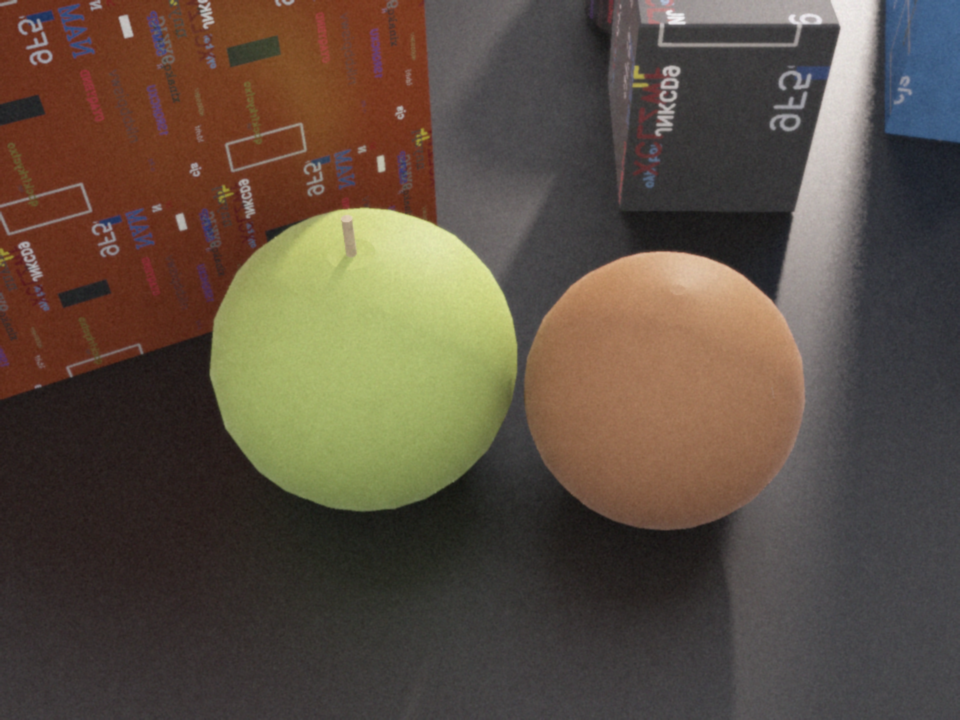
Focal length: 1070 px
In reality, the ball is 6.3 cm wide.
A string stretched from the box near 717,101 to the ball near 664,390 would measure 13.5 cm.
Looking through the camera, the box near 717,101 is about 32.6 cm away.
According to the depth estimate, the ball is 22.7 cm from the camera.
